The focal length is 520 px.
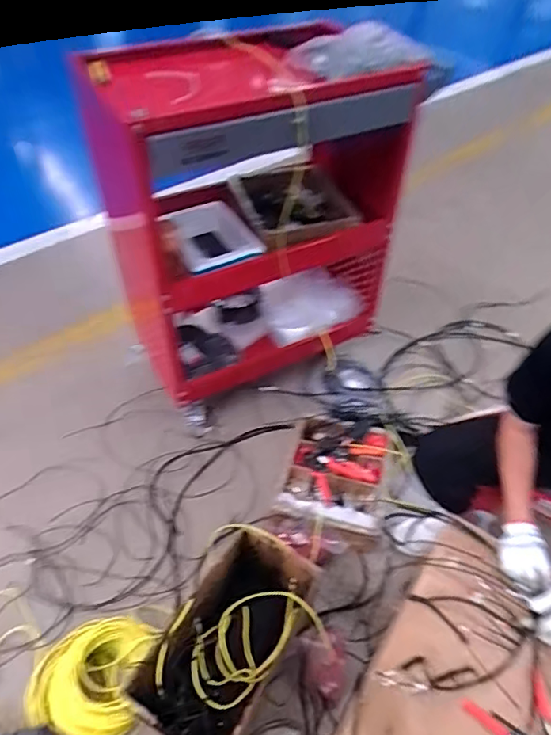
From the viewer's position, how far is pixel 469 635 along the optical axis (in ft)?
3.106

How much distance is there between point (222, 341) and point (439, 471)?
2.523 ft

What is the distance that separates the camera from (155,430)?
1.525 m

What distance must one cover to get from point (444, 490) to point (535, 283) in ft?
3.924

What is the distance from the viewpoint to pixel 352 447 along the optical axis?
1.453 metres

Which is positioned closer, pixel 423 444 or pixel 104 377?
pixel 423 444

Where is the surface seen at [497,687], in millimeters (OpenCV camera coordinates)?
(385, 554, 900)

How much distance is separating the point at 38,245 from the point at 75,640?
1643 millimetres

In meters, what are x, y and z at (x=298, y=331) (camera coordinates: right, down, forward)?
(0.073, -0.113, 1.627)

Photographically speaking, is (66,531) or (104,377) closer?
(66,531)

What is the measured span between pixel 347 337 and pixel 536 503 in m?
0.743

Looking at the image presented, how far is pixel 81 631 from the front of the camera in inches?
46.37

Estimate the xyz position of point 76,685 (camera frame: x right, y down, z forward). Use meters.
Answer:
(-0.417, 0.665, 1.087)

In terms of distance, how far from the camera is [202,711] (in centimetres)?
96.2

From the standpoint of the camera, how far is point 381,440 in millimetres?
1474

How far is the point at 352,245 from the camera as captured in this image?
149.5cm

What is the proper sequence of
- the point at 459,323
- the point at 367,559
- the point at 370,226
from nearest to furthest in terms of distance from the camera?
the point at 367,559, the point at 370,226, the point at 459,323

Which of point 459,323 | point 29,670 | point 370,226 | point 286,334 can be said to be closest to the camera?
point 29,670

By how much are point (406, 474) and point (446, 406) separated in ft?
1.173

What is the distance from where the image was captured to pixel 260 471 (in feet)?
4.692

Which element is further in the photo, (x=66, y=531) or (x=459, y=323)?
(x=459, y=323)

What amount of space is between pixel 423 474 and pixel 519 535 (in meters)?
0.227

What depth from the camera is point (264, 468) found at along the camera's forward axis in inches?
56.46
